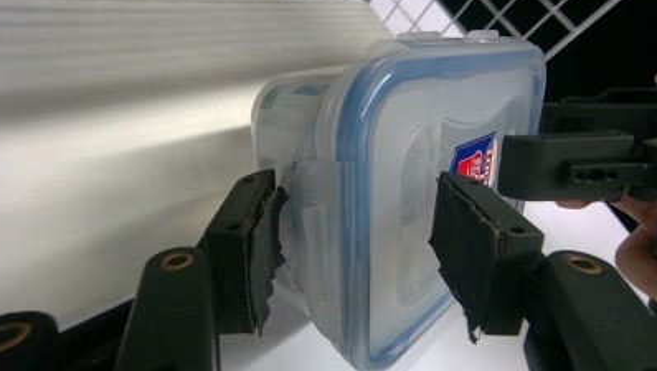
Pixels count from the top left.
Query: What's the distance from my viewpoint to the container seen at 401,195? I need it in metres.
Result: around 0.099 metres
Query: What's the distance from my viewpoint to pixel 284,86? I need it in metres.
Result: around 0.113 metres
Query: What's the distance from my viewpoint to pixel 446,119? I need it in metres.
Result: around 0.110 metres
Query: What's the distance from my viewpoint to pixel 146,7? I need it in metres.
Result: around 0.200 metres
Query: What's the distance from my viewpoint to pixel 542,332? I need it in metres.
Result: around 0.067 metres
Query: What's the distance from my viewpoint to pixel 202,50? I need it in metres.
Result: around 0.205 metres
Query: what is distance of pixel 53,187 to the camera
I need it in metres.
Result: around 0.132 metres
